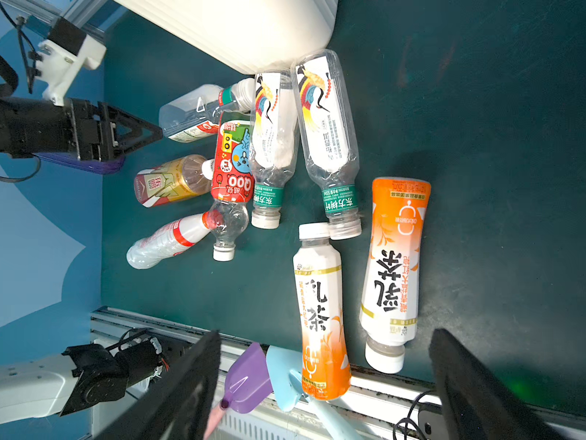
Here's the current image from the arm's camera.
In gripper-forward terms, how far away is the orange bottles seen at (x=393, y=259) from the tips?
=> 0.13m
Tell me the sideways distance I'd have to cover to line up with the orange bottles seen at (x=393, y=259).
=> right 0.07m
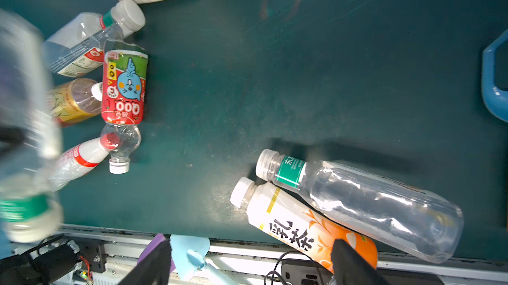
In gripper-forward terms, how far away is the orange-and-white bottle seen at (x=292, y=221) from the tips?
=> 0.10m
Tell me the sideways distance I'd have to cover to line up with the orange-and-white bottle seen at (x=292, y=221).
=> right 0.06m
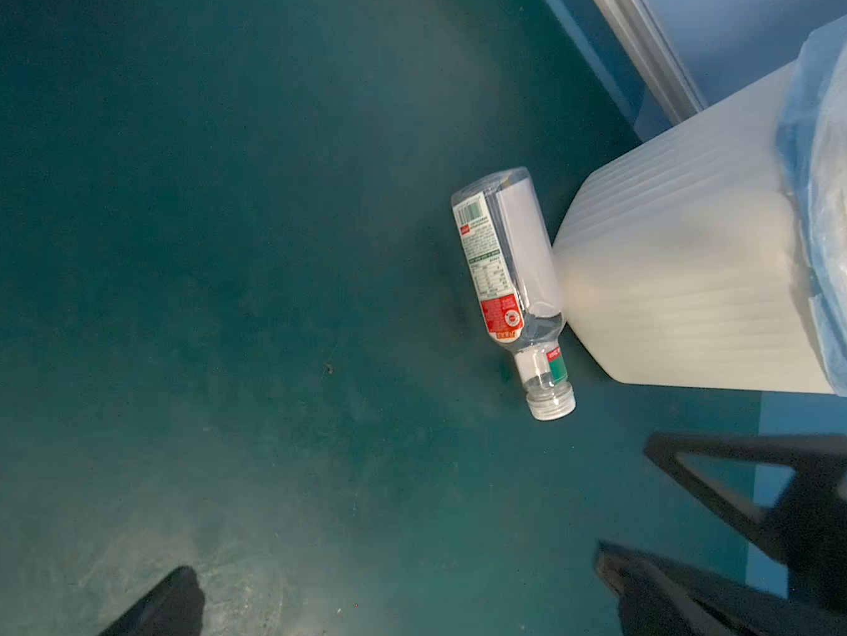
In gripper-forward terms, how far away is the red-and-white label from the tips?
=> 0.24m
Tell me the sideways distance I'd have to cover to line up with the red-and-white label.
=> right 0.07m
